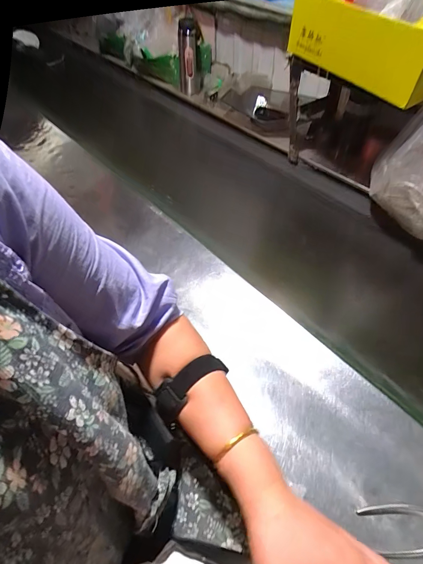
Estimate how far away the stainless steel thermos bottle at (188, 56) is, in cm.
108.1
